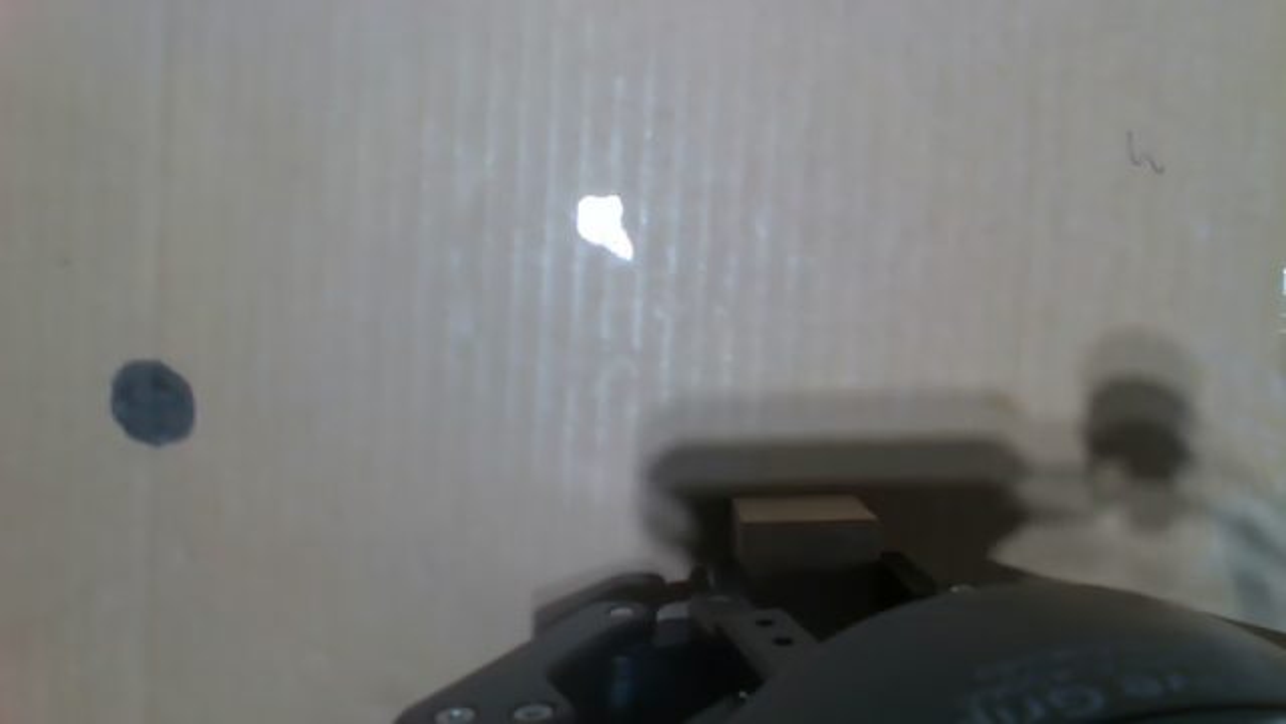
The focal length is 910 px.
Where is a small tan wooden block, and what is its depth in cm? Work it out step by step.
Position in the image: (800, 531)
Edge pixels: (734, 536), (878, 533)
Apparent span = sqrt((878 - 734)^2 + (536 - 533)^2) = 144 px
True span: about 3.0 cm
Depth = focal length * true span / apparent span = 910 * 3.0 / 144 = 19.0 cm
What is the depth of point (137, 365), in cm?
23.2
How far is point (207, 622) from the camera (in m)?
0.235
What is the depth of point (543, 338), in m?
0.233
